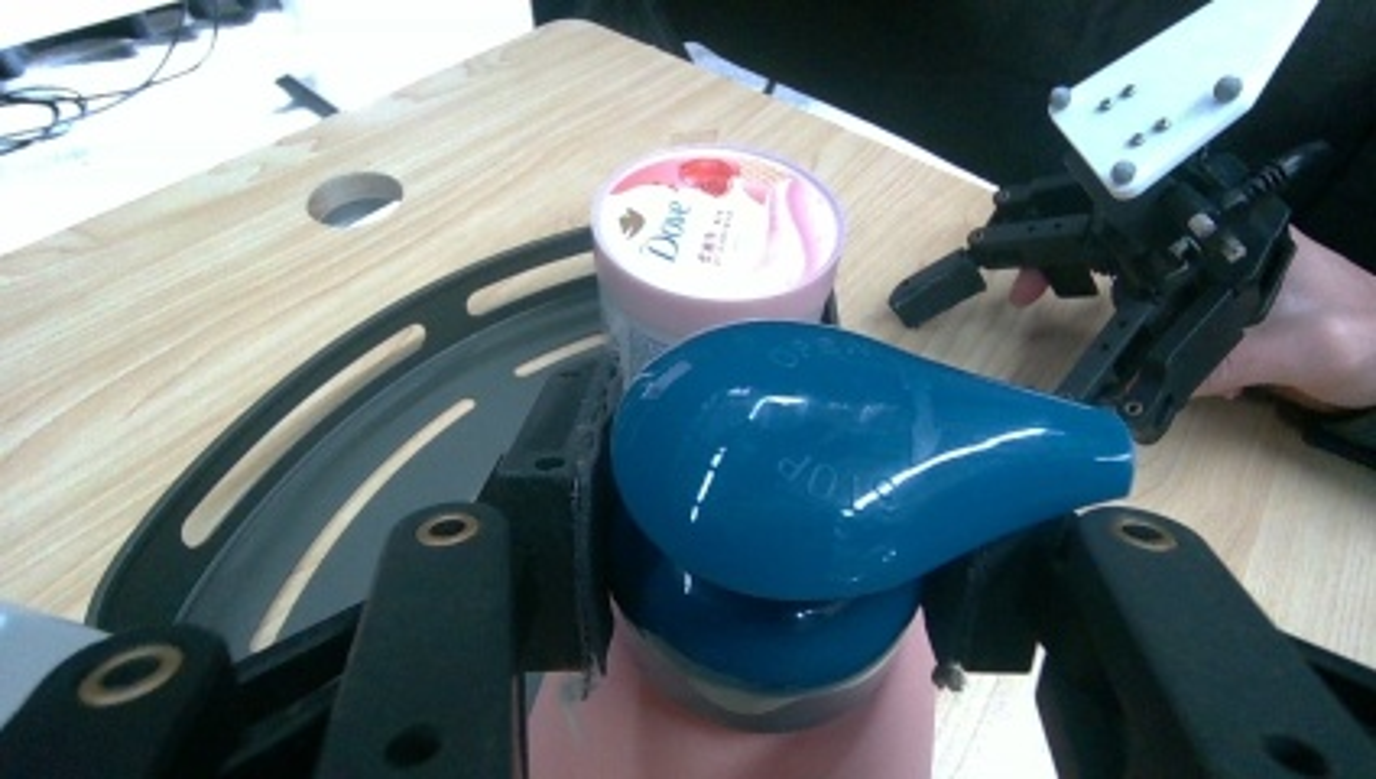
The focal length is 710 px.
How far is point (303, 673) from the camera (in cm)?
6.6
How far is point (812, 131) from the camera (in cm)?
44.8
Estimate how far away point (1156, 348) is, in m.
0.24
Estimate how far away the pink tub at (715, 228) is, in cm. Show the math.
Actual span ≈ 9.5 cm
Opposite edges: (603, 277), (835, 205)
Apparent span = √((835 − 603)² + (277 − 205)²) = 243 px
Depth = focal length × actual span ÷ apparent span = 710 × 9.5 ÷ 243 = 27.8 cm
